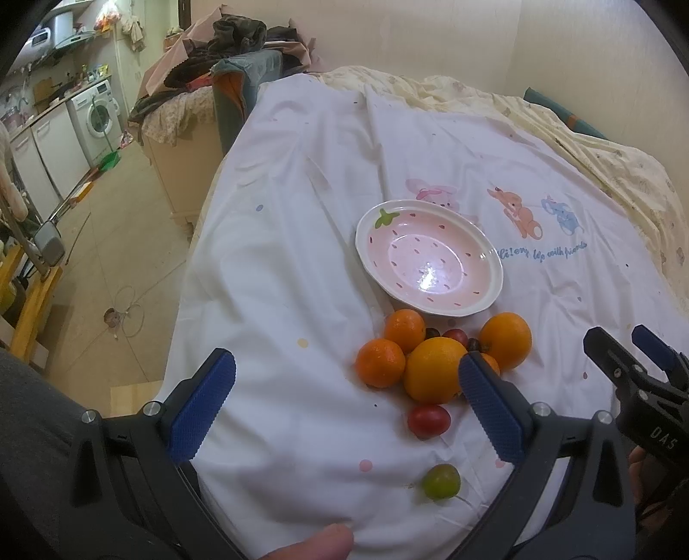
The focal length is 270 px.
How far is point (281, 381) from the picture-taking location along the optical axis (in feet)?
0.662

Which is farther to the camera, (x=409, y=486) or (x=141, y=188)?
(x=141, y=188)

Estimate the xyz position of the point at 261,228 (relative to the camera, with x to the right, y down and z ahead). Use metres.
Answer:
(-0.099, -0.057, 0.295)

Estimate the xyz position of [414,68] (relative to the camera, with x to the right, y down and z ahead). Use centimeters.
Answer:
(41.4, -125.4, 119.8)

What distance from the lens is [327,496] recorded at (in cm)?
14.4

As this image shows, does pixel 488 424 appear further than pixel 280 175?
No

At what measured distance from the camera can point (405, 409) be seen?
8.21 inches

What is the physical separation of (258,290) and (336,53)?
4.918 feet

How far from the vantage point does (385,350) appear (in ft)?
0.705

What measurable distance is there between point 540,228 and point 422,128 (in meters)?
0.387

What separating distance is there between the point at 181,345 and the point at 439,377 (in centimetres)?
25.9

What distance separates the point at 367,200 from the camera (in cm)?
38.4

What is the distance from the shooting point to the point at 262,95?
0.433 metres

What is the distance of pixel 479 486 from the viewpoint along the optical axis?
150 mm

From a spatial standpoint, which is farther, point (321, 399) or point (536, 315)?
point (536, 315)

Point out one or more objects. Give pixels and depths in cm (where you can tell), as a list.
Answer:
- red tomato [429, 421]: 18.8 cm
- clothes-piled chest [185, 116]: 53.9 cm
- pink strawberry-print plate [491, 282]: 30.2 cm
- floor [108, 241]
- washing machine [97, 116]

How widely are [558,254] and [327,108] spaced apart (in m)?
0.634

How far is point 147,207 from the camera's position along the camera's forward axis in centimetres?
107.8
